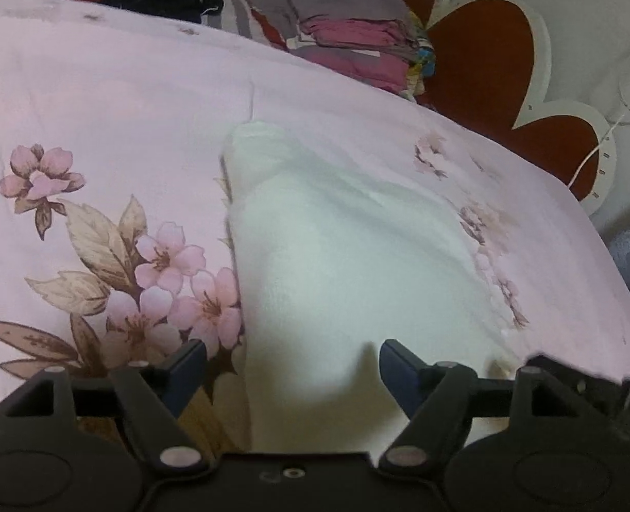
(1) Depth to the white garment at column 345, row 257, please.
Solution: 7.7 in
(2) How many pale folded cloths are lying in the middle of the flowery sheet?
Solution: There is one pale folded cloth in the middle of the sheet.
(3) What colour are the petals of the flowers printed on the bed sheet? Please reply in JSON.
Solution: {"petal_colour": "pink"}
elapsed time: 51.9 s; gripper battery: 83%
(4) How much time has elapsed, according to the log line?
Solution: 51.9 s
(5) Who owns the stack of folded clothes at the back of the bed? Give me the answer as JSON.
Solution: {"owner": null, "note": "The photo can't show who owns the clothes."}
